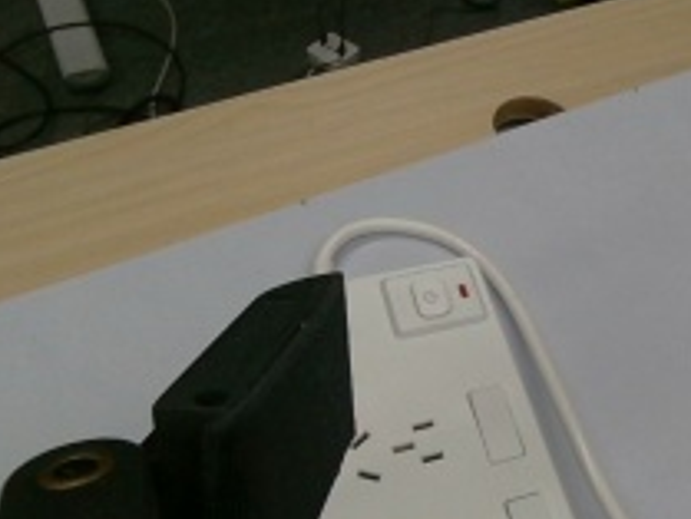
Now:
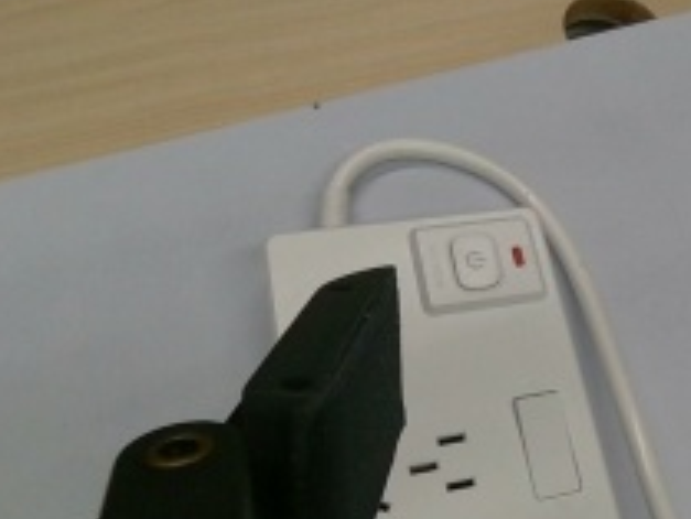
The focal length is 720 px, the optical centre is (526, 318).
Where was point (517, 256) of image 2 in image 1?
[462, 290]
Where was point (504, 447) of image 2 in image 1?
[463, 428]
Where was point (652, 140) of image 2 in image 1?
[567, 201]
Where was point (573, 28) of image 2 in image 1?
[502, 126]
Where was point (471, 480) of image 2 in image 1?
[440, 454]
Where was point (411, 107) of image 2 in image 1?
[376, 195]
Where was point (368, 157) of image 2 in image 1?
[345, 234]
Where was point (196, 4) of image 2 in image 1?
[204, 138]
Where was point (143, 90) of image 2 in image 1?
[168, 205]
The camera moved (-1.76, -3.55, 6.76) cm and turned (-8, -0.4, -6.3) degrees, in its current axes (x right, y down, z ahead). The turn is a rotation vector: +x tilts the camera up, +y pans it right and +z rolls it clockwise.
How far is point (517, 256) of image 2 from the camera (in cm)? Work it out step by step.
In image 1: (462, 290)
Lens distortion: small
Corrected for the turn = (462, 290) rotated by (8, 0.4, 6.3) degrees = (475, 182)
Disparity in y = 182 − 256 = -74 px
Pixels from centre = 182 − 318 = -136 px
Depth = (focal length × move down − pixels from centre × move ahead) / disparity = (720 × (-3.55) − (-136) × 6.76) / (-74) = (-2556 − (-919.36)) / (-74) = -1636.64 / (-74) = 22.1 cm
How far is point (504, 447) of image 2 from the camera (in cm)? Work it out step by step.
In image 1: (463, 428)
Lens distortion: small
Corrected for the turn = (463, 428) rotated by (8, 0.4, 6.3) degrees = (463, 320)
Disparity in y = 320 − 447 = -127 px
Pixels from centre = 320 − 318 = 2 px
Depth = (focal length × move down − pixels from centre × move ahead) / disparity = (720 × (-3.55) − 2 × 6.76) / (-127) = (-2556 − 13.52) / (-127) = -2569.52 / (-127) = 20.2 cm
